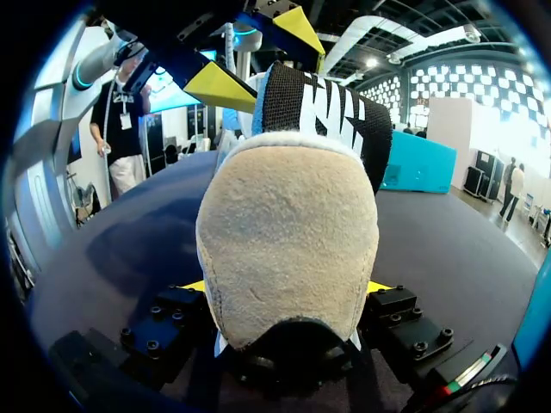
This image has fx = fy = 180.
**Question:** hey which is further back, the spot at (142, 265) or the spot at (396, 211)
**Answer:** spot at (396, 211)

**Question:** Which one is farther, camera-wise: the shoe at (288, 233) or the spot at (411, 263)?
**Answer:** spot at (411, 263)

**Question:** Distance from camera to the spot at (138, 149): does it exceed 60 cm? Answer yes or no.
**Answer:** Yes

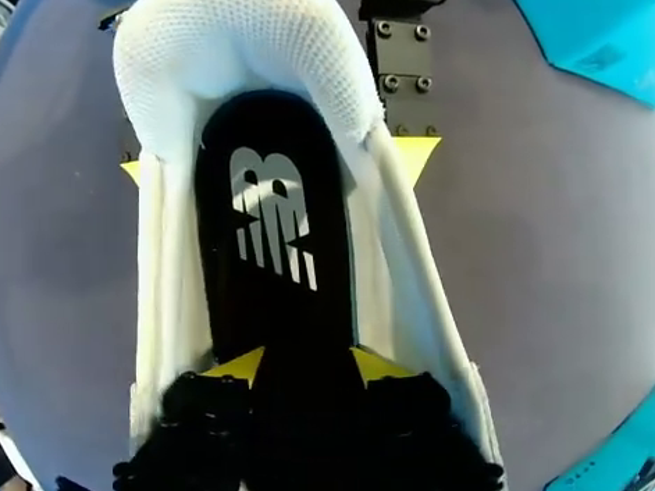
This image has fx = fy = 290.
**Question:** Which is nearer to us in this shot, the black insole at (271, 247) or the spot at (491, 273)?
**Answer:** black insole at (271, 247)

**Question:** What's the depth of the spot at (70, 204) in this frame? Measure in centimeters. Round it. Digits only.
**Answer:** 14

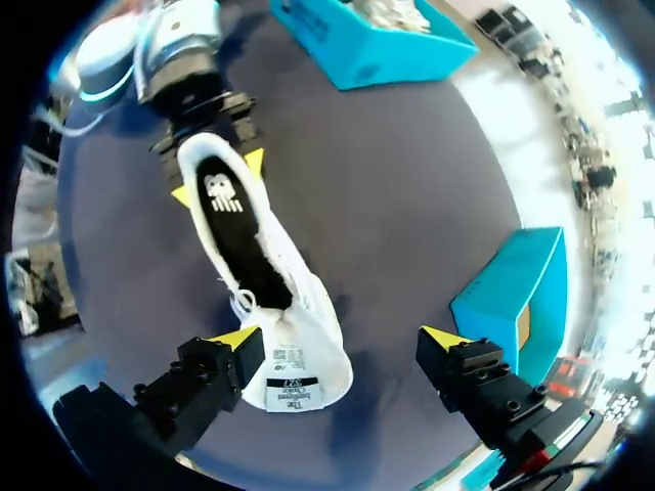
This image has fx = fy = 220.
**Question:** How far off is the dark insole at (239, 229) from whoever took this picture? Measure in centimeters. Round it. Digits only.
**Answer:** 22

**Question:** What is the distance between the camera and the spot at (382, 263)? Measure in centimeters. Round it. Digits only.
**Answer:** 30

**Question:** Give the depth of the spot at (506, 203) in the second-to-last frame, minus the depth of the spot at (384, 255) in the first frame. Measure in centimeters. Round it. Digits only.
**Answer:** -3

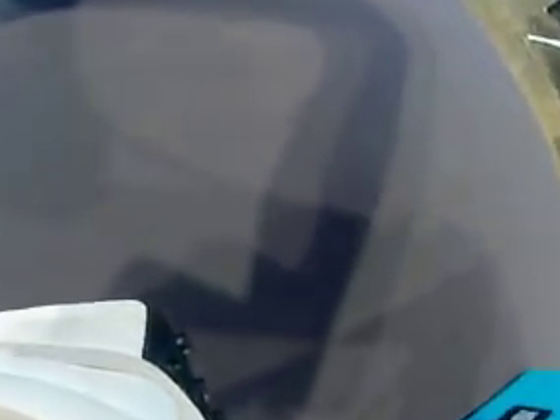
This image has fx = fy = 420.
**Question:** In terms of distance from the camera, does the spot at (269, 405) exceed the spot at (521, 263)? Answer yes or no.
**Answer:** No

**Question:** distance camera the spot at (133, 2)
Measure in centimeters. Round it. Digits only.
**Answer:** 40

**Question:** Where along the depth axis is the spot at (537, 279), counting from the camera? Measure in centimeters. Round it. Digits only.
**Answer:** 45

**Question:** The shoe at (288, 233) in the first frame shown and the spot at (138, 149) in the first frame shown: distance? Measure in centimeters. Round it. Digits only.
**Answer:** 169

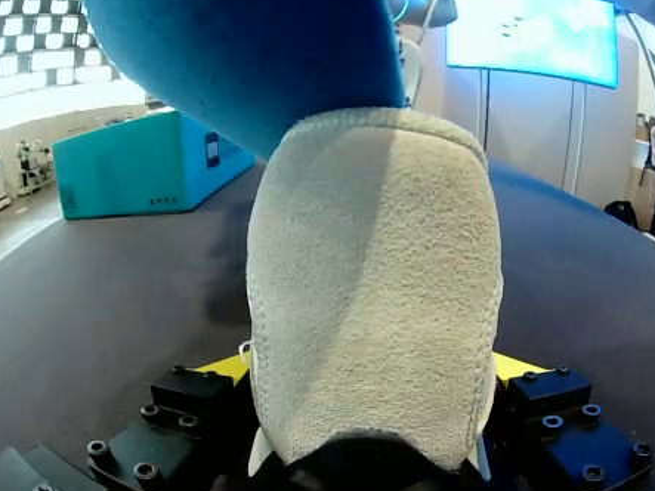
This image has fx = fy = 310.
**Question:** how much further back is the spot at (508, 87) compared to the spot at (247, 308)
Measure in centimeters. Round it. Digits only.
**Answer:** 153

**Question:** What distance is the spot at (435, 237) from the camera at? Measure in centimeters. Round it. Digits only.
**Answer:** 6

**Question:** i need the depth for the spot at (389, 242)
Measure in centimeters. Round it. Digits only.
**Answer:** 7

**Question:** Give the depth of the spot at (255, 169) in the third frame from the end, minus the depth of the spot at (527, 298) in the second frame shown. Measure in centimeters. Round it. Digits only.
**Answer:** 6

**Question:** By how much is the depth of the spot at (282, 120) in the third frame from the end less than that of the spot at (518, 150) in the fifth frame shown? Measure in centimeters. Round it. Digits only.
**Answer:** 166

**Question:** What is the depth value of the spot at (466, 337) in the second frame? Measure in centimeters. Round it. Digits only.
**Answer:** 15

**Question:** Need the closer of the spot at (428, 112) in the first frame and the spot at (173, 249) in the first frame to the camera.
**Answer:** spot at (173, 249) in the first frame

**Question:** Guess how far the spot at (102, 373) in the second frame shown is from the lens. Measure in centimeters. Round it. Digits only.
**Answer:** 14

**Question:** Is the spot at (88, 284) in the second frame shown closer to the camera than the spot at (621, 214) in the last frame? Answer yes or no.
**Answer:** Yes

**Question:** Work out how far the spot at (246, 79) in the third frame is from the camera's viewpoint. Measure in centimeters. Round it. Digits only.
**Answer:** 24

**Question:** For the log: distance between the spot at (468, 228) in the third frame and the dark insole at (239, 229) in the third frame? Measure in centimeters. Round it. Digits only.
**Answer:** 38

